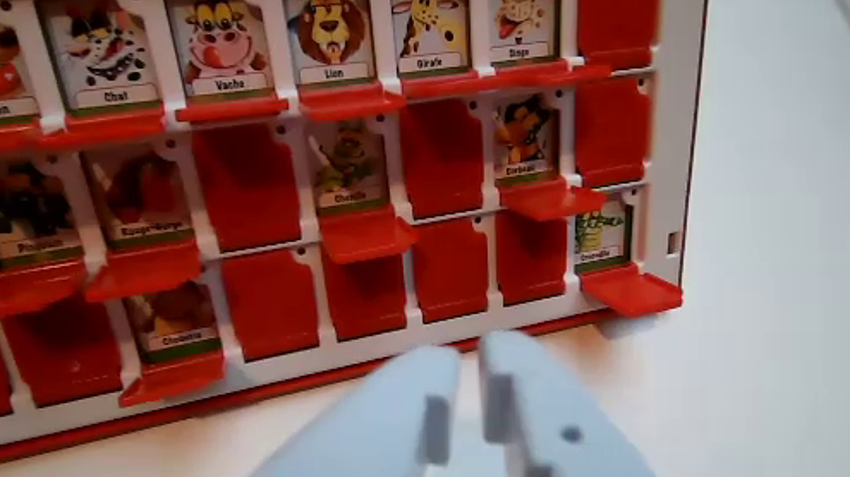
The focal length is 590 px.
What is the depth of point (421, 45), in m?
0.187
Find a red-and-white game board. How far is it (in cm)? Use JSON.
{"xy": [270, 169], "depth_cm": 18.1}
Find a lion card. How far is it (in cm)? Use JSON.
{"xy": [333, 31], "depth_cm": 17.8}
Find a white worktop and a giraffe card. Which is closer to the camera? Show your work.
White worktop: pixel (819, 460), depth ≈ 22.5 cm
Giraffe card: pixel (431, 24), depth ≈ 18.6 cm
Comparison: 18.6 < 22.5
Closer: giraffe card
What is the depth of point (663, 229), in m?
0.230
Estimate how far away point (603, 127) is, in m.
0.209
